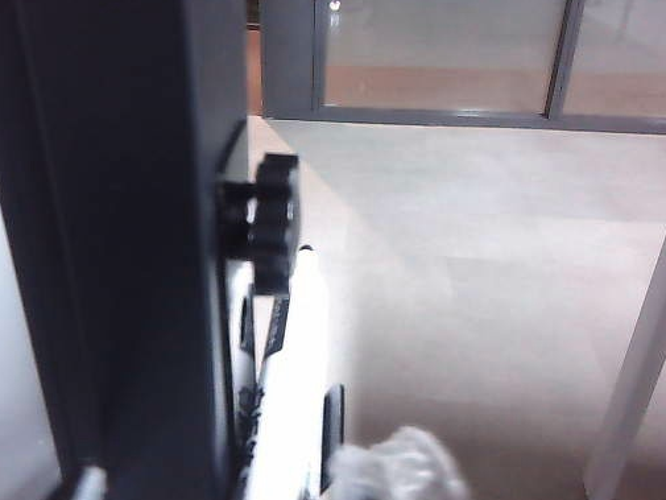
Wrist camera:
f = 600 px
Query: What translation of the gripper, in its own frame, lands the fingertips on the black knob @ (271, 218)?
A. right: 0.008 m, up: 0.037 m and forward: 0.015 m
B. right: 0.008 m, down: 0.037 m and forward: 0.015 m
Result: A
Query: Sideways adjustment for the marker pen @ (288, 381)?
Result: right: 0.011 m
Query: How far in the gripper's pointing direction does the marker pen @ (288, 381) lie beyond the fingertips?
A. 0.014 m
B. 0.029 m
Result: B
